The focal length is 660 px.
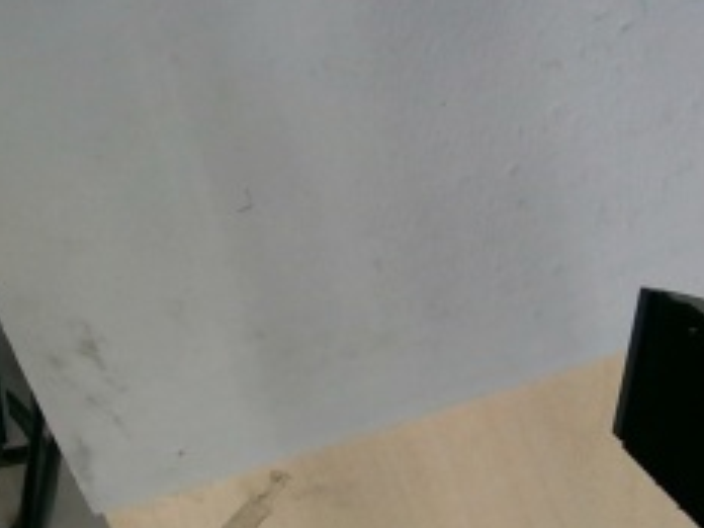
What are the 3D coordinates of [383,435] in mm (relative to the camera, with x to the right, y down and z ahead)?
(13, 76, 297)

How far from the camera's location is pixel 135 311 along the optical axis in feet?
0.773

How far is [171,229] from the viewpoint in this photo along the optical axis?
23.0 cm

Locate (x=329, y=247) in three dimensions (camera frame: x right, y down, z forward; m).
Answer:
(-0.009, -0.006, 0.245)

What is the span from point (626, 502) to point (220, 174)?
0.248 metres

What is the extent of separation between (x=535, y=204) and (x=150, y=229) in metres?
0.141

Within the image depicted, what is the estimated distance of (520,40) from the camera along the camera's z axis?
0.239 metres

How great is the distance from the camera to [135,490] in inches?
10.10

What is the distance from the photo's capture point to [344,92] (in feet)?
0.756

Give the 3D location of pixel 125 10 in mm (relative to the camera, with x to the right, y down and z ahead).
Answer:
(-74, -83, 208)

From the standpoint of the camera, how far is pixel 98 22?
0.207m

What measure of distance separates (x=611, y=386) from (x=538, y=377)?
5.3 cm

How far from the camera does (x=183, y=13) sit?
0.696 ft

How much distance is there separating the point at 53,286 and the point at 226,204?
70mm

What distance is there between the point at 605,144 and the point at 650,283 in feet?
0.196

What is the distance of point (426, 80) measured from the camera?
0.774ft

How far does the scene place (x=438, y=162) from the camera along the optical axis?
24.5cm

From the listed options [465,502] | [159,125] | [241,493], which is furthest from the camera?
[465,502]

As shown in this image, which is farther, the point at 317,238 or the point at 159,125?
the point at 317,238

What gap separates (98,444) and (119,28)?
0.156 metres

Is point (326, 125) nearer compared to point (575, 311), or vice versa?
point (326, 125)

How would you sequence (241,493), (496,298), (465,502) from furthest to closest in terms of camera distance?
(465,502)
(241,493)
(496,298)

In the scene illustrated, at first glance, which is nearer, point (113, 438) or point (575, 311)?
point (113, 438)
